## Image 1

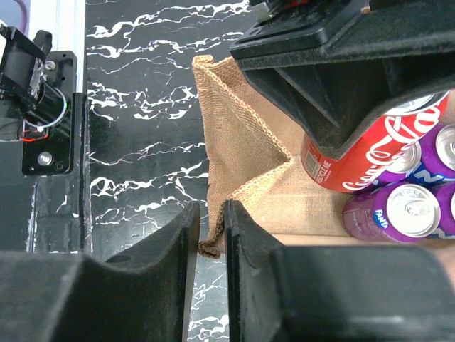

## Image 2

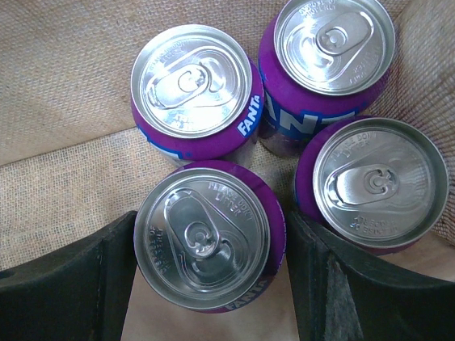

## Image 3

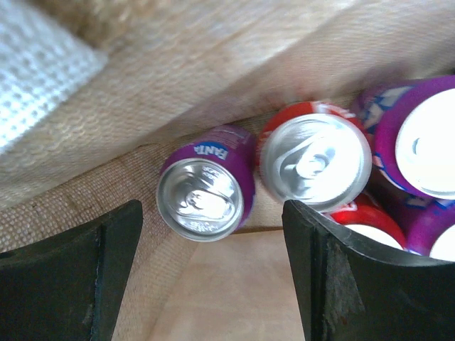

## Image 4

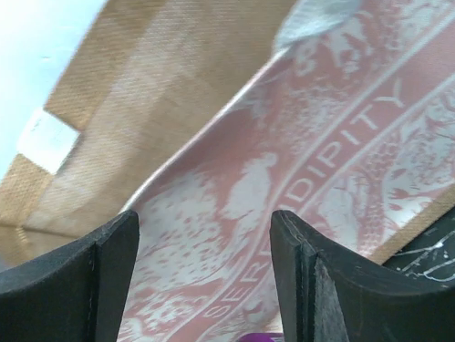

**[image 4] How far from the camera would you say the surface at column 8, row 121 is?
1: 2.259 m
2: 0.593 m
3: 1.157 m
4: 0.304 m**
2

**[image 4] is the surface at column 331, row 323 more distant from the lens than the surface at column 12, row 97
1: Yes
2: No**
2

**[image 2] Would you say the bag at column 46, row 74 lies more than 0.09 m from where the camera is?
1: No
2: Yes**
2

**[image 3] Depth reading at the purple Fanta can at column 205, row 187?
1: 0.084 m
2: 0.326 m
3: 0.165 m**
3

